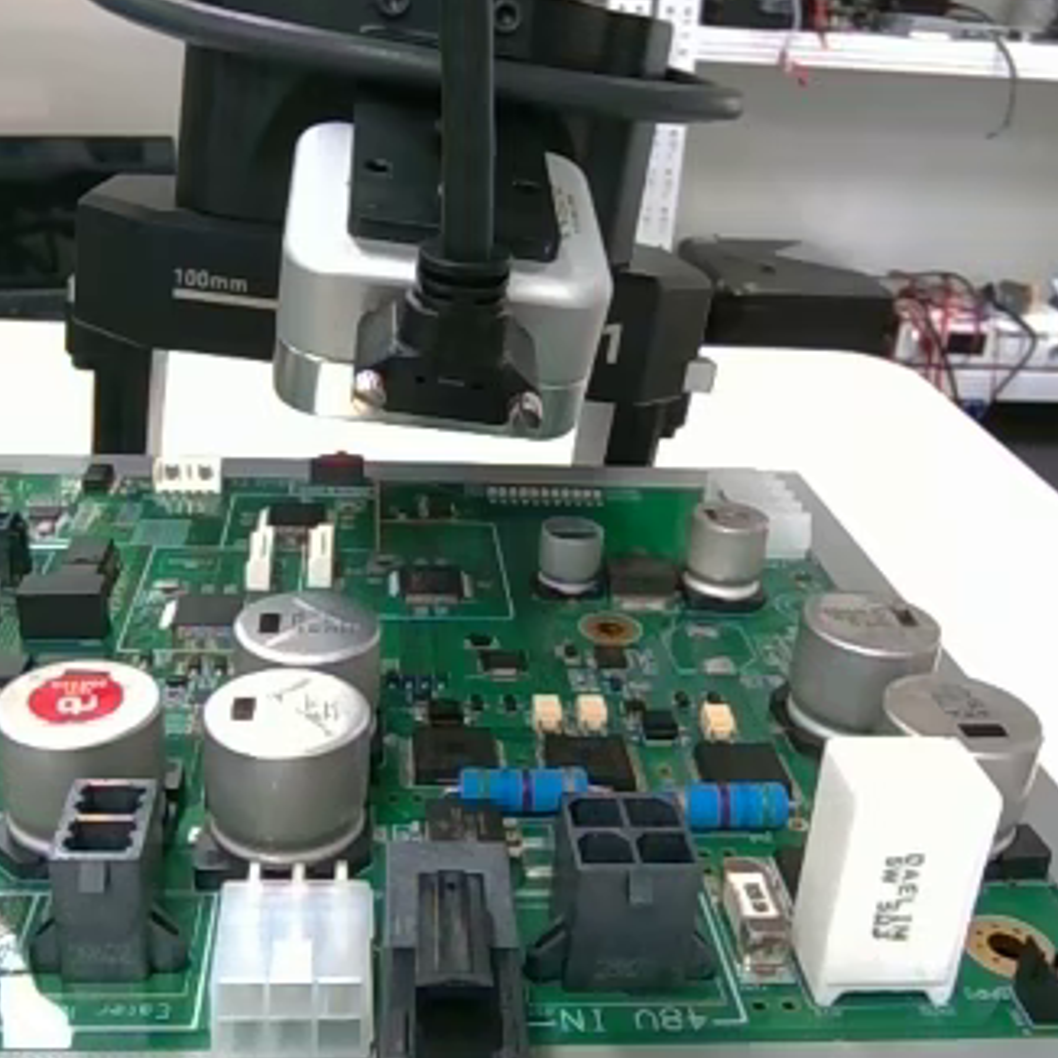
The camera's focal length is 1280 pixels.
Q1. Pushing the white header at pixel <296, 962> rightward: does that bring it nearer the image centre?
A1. Yes

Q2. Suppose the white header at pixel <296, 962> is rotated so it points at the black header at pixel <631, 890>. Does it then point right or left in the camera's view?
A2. Right

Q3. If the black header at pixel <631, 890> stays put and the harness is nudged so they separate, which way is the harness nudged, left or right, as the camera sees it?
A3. Left

